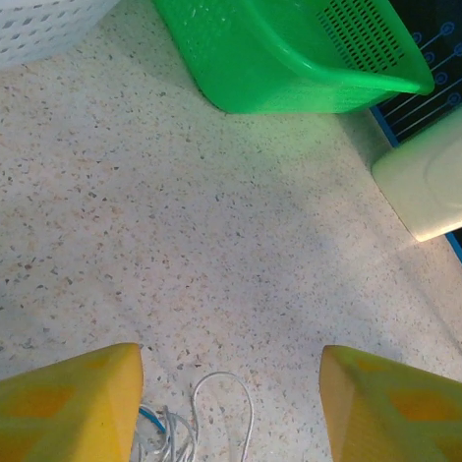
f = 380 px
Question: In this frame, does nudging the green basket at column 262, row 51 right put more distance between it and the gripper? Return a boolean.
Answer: true

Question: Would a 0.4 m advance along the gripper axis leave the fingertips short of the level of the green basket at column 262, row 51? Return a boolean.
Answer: false

